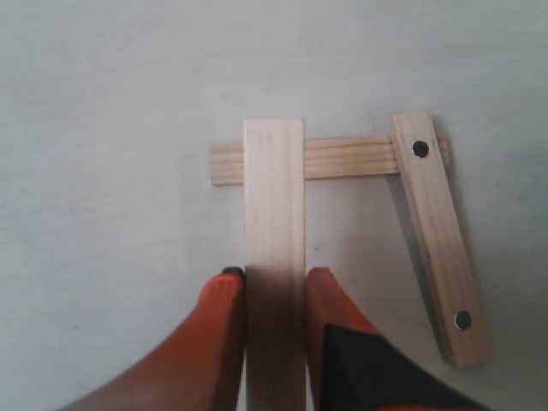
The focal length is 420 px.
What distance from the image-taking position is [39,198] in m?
0.17

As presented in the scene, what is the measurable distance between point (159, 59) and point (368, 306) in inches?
5.51

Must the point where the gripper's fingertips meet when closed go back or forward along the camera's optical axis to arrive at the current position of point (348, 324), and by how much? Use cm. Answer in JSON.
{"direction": "back", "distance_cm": 3.6}

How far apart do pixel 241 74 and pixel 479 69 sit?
0.395 ft

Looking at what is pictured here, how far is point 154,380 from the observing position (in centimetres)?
6.5

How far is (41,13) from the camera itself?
0.18 metres

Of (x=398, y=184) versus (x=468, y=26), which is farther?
(x=468, y=26)

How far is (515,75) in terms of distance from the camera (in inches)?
8.56

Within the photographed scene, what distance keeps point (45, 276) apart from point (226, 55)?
0.391 feet

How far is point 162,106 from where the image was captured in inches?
7.23

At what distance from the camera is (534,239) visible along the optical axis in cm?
19.7

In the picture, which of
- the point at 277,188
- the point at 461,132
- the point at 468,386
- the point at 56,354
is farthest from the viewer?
the point at 461,132

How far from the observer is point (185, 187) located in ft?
0.58

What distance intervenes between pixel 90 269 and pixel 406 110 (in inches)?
6.12

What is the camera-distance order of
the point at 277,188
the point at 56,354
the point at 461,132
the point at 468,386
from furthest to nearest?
the point at 461,132
the point at 468,386
the point at 56,354
the point at 277,188

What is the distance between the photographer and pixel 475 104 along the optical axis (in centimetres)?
21.0

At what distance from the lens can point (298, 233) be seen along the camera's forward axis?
0.11 metres

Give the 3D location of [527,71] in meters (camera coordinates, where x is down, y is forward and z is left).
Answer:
(-0.059, 0.219, -0.131)

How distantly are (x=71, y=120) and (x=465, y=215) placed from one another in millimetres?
177

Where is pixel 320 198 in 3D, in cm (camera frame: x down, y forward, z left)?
(0.5, 18.5, -2.1)

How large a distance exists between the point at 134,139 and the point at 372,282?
0.12 meters

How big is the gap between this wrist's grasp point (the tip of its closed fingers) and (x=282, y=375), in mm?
27

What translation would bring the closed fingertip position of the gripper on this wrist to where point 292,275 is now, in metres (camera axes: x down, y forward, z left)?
(-0.009, -0.012, -0.003)

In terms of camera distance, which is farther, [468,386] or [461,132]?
[461,132]

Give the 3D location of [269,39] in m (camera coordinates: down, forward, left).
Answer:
(-0.069, 0.200, 0.002)

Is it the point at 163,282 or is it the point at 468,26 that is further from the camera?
the point at 468,26

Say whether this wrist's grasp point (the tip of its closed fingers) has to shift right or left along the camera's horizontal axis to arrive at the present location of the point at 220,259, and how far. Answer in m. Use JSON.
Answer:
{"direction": "left", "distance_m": 0.023}
